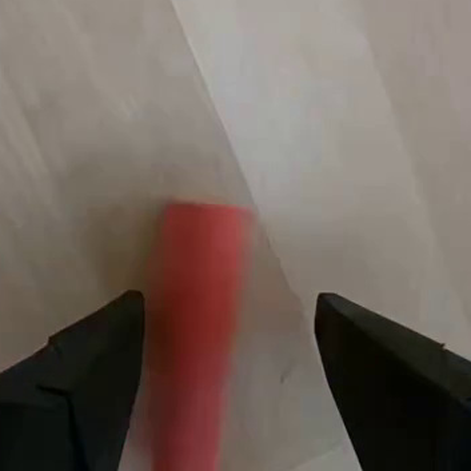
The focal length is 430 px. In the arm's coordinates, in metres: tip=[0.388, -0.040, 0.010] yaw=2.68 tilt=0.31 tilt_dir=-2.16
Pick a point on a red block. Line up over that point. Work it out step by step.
Red block: pixel (200, 311)
Spot straight below the gripper: (231, 299)
Error right in the picture: about -0.009 m
Error up in the picture: about -0.003 m
Picture right, in the arm's axes = (cos(yaw), sin(yaw)) = (cos(2.68), sin(2.68)) = (-0.895, 0.445)
Picture up, in the arm's axes = (-sin(yaw), cos(yaw)) = (-0.445, -0.895)
Move = error right * picture right + error up * picture up = -0.009 * (-0.895, 0.445) + (-0.003) * (-0.445, -0.895) = (0.009, -0.001) m
Target = tip + move = (0.388, -0.040) + (0.009, -0.001) = (0.397, -0.041) m
Length of the move = sqrt(0.009^2 + (-0.001)^2) = 0.009 m
Already lined up (within 0.02 m)? 0.009 < 0.02, so yes
